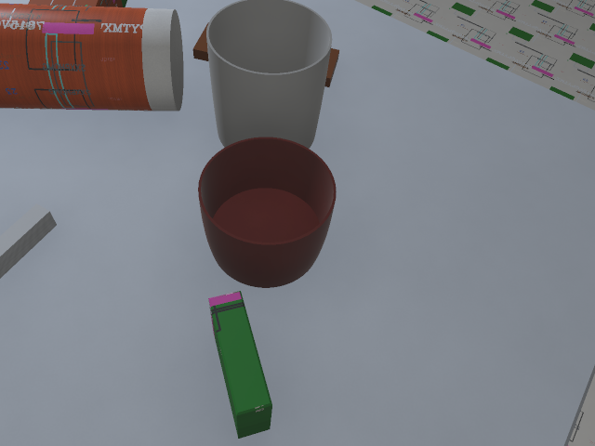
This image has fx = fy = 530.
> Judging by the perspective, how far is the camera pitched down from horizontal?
55°.
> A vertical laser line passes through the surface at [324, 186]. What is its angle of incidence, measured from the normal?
89°.
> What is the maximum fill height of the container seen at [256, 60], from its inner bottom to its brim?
6.1 cm.
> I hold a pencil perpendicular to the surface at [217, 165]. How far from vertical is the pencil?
90°.
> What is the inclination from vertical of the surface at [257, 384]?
90°.
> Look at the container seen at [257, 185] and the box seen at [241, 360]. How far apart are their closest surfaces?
1.9 cm.
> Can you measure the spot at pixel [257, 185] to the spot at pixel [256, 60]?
8.6 cm.
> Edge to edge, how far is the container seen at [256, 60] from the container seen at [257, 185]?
1.9 cm.
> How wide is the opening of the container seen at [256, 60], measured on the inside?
6.3 cm.
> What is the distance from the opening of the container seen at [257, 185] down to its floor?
3.7 cm.
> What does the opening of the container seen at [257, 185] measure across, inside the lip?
6.2 cm.
